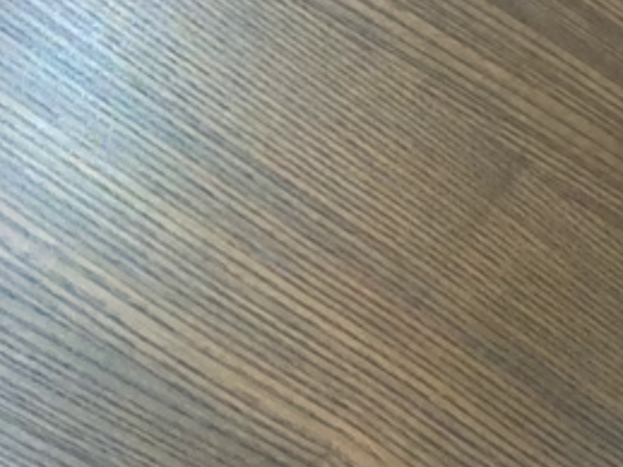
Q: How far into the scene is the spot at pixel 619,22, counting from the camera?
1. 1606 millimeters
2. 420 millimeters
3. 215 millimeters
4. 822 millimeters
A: 3
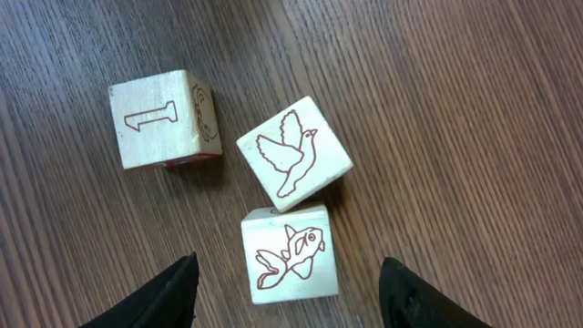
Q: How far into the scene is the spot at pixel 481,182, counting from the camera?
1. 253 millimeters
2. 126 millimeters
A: 2
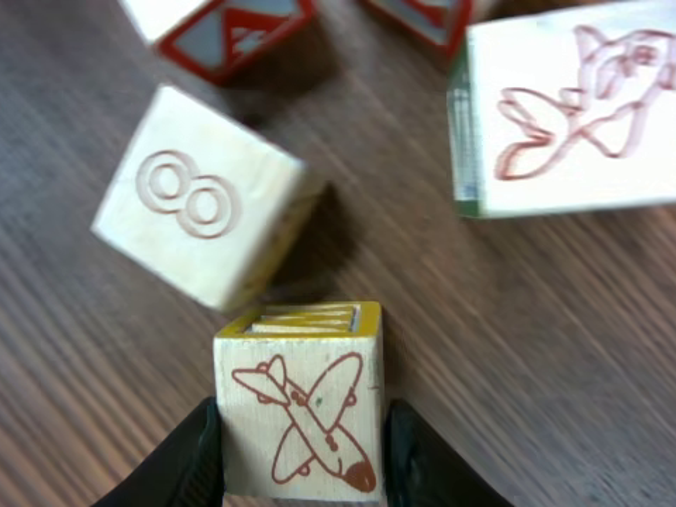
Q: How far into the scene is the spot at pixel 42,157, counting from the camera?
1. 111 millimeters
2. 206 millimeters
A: 1
